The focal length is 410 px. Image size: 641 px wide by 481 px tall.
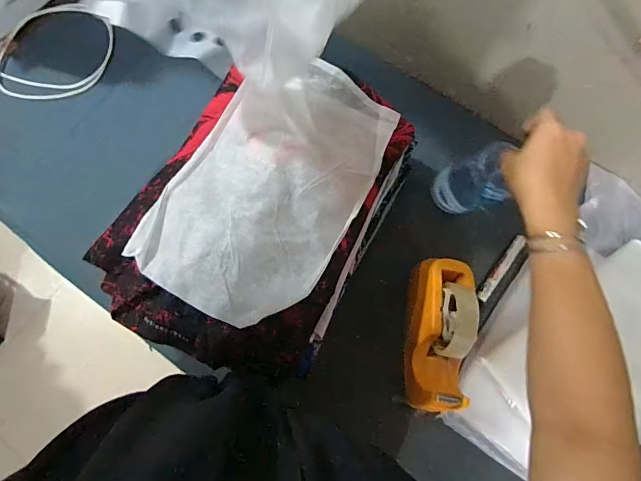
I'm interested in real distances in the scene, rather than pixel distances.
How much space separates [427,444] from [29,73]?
91.4cm

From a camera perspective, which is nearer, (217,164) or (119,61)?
(217,164)

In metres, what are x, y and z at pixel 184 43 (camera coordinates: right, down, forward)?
(-0.186, -0.268, 0.549)

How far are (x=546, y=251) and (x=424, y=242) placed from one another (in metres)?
0.28

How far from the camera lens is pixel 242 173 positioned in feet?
1.47

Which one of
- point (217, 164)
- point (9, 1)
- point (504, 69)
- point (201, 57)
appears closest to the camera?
point (217, 164)

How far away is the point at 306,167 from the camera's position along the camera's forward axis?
1.472ft

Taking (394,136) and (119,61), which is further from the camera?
(119,61)

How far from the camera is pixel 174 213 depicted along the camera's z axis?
0.44m

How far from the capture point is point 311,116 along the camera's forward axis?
465 millimetres

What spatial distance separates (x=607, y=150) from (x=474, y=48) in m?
0.24

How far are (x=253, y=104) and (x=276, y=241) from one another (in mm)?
168

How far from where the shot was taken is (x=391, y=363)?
0.58 meters

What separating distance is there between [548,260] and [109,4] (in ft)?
1.96

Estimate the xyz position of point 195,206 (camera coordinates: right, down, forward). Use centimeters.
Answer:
(-13.7, -3.7, 44.1)

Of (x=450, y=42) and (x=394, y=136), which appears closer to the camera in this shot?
(x=394, y=136)

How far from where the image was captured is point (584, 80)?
54.3 cm

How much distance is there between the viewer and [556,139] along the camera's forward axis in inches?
16.06

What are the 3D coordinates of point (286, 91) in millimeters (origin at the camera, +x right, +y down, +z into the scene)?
(-40, -170, 467)

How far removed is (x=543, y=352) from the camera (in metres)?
0.38

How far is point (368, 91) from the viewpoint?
0.50 metres

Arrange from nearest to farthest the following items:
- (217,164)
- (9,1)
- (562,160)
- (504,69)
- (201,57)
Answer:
(562,160) < (217,164) < (201,57) < (504,69) < (9,1)

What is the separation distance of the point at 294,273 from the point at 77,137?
1.712 ft
